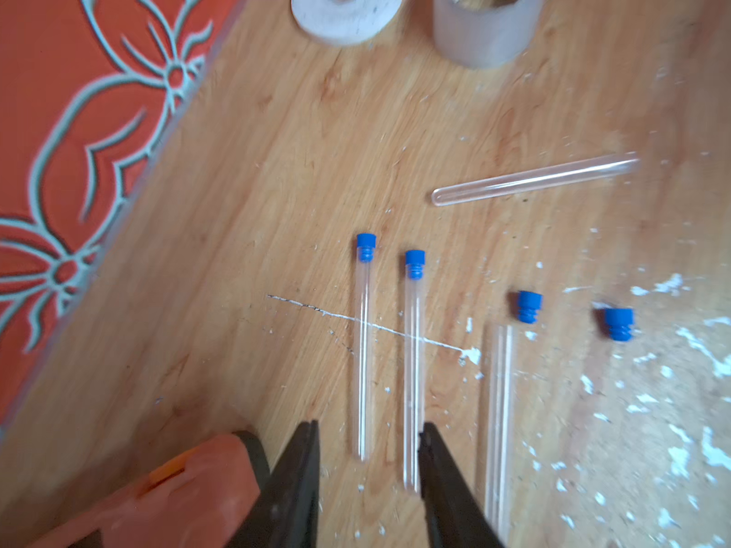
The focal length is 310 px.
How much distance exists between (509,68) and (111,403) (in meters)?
0.46

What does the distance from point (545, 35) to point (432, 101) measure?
0.380ft

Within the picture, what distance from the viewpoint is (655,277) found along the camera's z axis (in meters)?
0.21

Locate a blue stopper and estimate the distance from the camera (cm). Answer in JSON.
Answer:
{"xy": [367, 246], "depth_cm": 25.5}

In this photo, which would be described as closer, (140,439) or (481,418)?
(481,418)

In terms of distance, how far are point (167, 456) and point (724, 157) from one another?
19.12 inches

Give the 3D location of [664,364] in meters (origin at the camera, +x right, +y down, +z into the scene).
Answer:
(0.199, 0.056, 0.200)

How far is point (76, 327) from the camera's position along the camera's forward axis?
0.31 meters

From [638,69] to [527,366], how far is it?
25.2 centimetres

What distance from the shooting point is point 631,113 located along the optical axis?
0.786ft

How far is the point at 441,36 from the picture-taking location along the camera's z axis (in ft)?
0.91

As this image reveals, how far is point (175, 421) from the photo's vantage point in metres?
0.27

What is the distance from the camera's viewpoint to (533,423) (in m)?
0.21

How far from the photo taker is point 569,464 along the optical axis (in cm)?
20.0

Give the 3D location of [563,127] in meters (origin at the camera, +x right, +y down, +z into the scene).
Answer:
(0.166, -0.115, 0.249)

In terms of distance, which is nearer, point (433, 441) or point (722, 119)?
point (433, 441)

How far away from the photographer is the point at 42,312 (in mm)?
324

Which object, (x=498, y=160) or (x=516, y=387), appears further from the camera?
(x=498, y=160)
